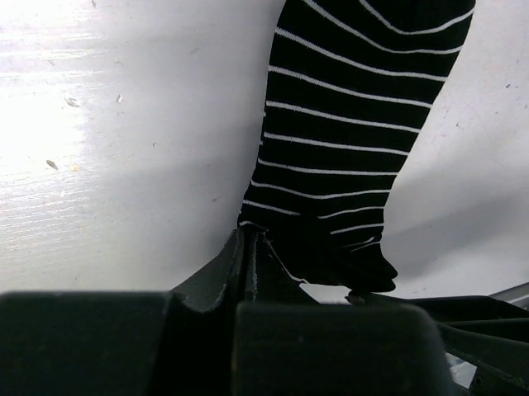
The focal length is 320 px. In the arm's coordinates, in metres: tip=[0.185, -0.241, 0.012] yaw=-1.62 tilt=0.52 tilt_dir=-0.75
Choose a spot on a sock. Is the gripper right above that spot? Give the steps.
Sock: at (359, 69)
Spot straight below the gripper: (246, 230)
Gap right in the image ≈ 0.045 m
Gap up in the image ≈ 0.072 m
Image right, in the arm's axes = (cos(yaw), sin(yaw)) = (cos(-1.62), sin(-1.62)) = (-0.049, -0.999)
Image up, in the arm's axes = (-sin(yaw), cos(yaw)) = (0.999, -0.049)
Move = gap right · image right + gap up · image up = 0.045 · (-0.049, -0.999) + 0.072 · (0.999, -0.049) = (0.070, -0.048) m
New position = tip + move = (0.185, -0.241) + (0.070, -0.048) = (0.255, -0.289) m
Length of the move = √(0.070² + (-0.048)²) = 0.085 m
Lined up (within 0.02 m)? 0.085 ≥ 0.02, so no
